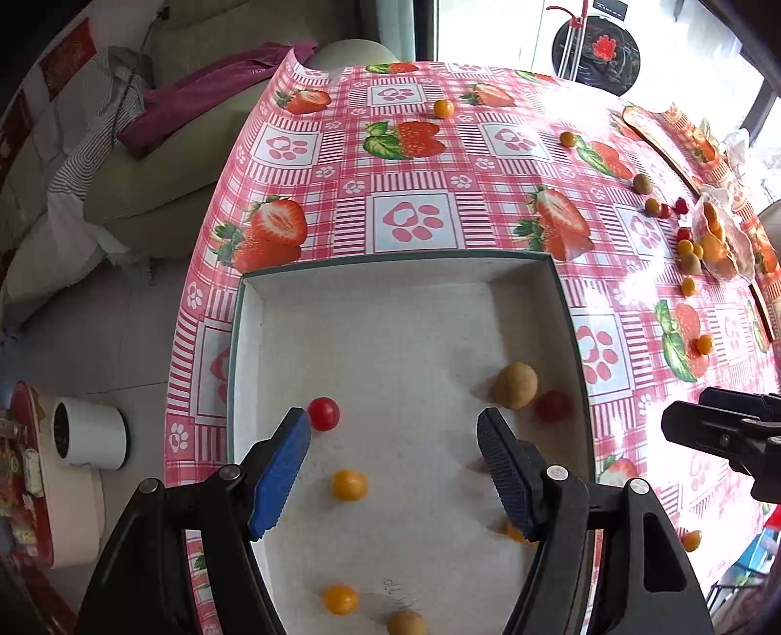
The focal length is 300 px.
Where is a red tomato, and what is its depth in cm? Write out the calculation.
Pixel: (324, 413)
Opposite edges: (318, 397), (330, 430)
Span in pixels = sqrt((330 - 318)^2 + (430 - 397)^2) = 35 px
Physical span ≈ 2.1 cm
Depth = focal length * physical span / span in pixels = 300 * 2.1 / 35 = 18.0 cm
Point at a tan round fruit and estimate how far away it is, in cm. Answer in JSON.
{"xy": [514, 385], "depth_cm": 16.3}
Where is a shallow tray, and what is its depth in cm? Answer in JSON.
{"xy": [395, 257], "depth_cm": 18.5}
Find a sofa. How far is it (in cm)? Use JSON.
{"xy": [161, 161], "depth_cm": 50.5}
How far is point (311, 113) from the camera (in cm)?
30.5
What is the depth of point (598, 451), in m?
0.167
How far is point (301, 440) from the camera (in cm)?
10.4
